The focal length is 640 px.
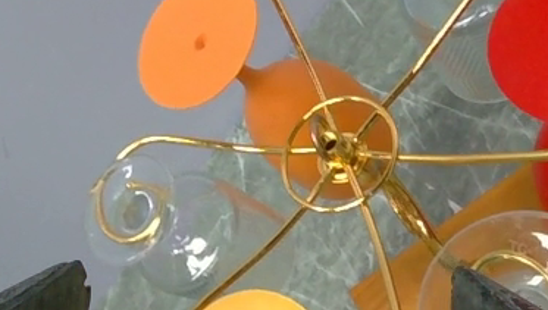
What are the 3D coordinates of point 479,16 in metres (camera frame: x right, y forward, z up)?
(0.101, 0.313, 0.067)

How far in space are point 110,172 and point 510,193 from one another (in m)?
0.365

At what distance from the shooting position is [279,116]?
372 mm

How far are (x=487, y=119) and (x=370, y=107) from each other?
0.340 meters

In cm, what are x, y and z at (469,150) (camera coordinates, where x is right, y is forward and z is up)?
(18.5, 59.7, 0.3)

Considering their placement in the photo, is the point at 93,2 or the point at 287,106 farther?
the point at 93,2

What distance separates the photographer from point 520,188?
1.770ft

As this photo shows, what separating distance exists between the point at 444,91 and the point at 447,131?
1.72 inches

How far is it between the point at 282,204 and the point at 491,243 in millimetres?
467

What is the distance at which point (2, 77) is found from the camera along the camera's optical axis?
1.872 feet

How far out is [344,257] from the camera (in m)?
0.622

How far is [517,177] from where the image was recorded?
546 millimetres

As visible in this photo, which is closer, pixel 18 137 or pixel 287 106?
pixel 287 106

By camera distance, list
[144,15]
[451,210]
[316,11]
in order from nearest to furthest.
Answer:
[451,210], [144,15], [316,11]

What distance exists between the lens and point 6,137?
60.2 centimetres

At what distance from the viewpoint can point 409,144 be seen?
631 millimetres

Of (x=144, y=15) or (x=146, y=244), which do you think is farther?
(x=144, y=15)

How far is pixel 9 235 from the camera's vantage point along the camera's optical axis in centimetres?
65.6

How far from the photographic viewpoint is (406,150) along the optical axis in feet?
2.069

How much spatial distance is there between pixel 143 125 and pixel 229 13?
0.387 metres

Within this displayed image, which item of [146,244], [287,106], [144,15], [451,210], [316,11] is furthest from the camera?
[316,11]

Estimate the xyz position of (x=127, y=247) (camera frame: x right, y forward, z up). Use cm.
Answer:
(-6.9, 30.0, -4.4)

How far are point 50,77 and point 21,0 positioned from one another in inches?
3.06
